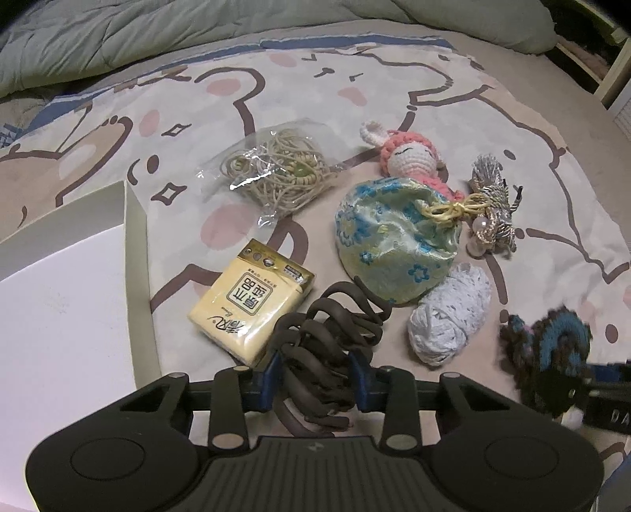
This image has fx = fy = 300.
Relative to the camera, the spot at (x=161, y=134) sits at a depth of 272 mm.
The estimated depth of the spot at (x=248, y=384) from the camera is 103 mm.
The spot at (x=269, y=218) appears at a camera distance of 237 mm.
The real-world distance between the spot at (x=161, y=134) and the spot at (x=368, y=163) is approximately 235 mm.
